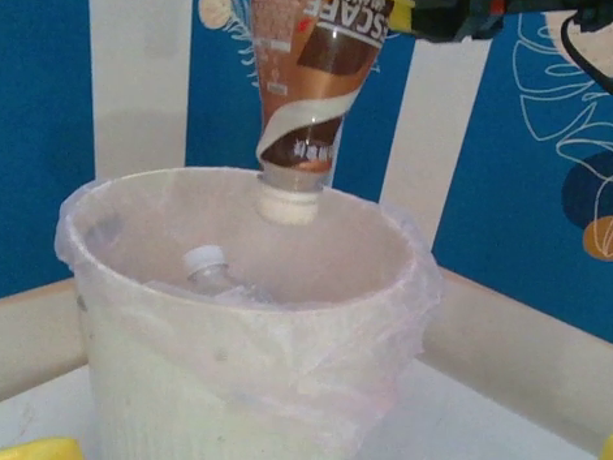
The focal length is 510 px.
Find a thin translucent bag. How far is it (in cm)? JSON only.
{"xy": [339, 370], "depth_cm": 30.4}
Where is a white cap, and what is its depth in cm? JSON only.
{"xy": [203, 257], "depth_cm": 40.0}
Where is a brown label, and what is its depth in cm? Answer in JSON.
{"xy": [313, 65], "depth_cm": 21.1}
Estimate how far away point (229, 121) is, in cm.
69.7
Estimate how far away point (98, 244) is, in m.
0.40
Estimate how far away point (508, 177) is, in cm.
71.1
